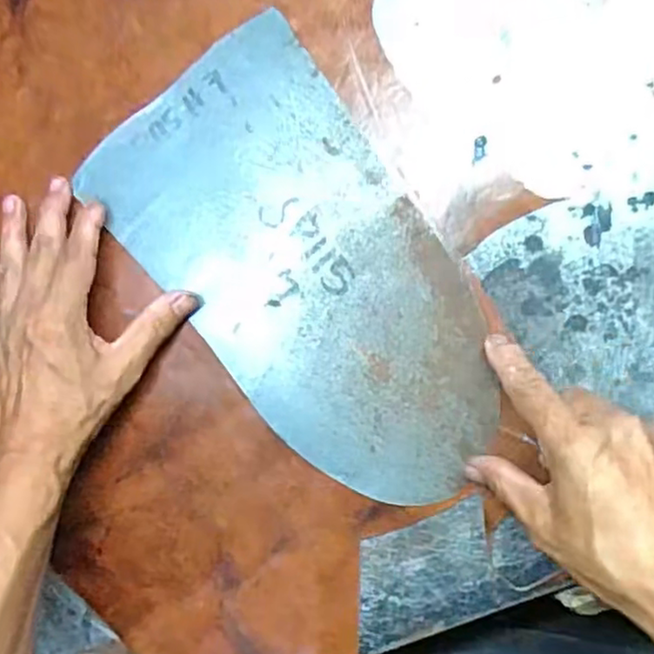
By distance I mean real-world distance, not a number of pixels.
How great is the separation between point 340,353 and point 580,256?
149 millimetres

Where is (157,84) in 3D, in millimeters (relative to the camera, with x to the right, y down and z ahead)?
(-104, -149, 421)

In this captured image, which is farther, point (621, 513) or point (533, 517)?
point (533, 517)

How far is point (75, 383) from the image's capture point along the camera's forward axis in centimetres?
38.1

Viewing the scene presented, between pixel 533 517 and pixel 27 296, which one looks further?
pixel 27 296

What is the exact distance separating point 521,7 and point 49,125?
298 mm

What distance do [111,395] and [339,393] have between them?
132mm

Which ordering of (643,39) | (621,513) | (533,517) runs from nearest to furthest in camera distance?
(621,513)
(533,517)
(643,39)

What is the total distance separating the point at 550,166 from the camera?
39.4 cm

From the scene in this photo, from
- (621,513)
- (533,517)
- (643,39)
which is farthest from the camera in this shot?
(643,39)

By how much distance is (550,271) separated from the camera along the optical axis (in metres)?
0.392

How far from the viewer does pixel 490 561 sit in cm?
38.8

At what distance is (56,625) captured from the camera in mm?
426

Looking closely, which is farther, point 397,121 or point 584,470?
point 397,121

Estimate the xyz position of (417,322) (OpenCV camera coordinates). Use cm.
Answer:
(5.3, -0.3, 39.9)

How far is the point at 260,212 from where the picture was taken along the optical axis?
0.412 meters

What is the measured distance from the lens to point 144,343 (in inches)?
15.77

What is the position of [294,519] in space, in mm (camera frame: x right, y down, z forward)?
(-20, 116, 409)

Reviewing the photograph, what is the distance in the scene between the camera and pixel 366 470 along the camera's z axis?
15.75 inches

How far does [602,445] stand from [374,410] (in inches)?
5.28

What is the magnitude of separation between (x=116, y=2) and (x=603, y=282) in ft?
1.112

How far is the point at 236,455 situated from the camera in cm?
41.2

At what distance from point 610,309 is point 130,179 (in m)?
0.296
